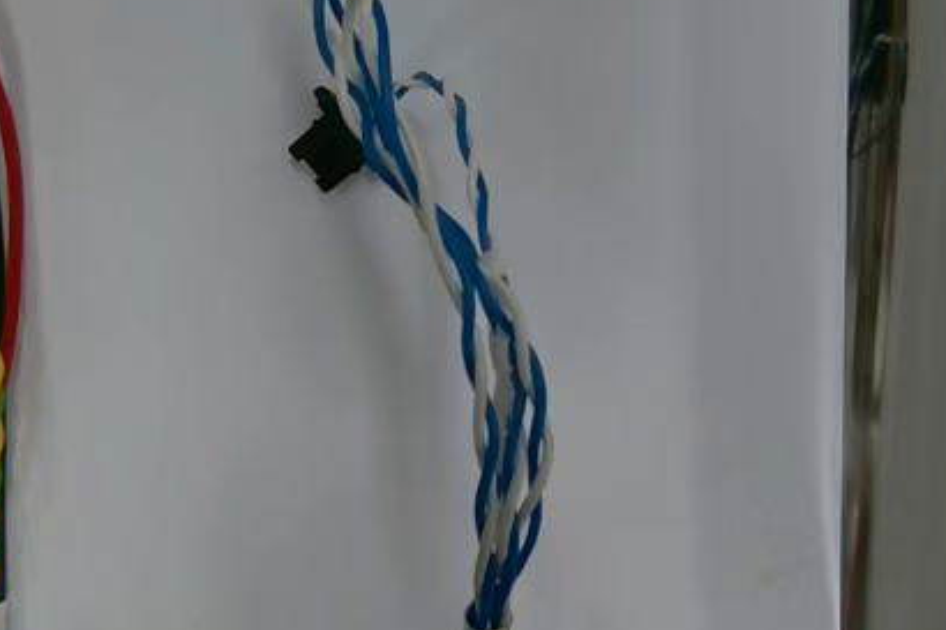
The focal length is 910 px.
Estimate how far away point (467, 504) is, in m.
0.150
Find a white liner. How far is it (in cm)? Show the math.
Pixel: (155, 252)
Edge pixels: (28, 260), (843, 260)
Size in the image = 843 - 28 = 815 px
Actual size ≈ 12.4 cm
Depth = focal length × actual size / size in the image = 910 × 12.4 / 815 = 13.8 cm
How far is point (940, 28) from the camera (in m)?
0.121
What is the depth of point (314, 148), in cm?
13.4
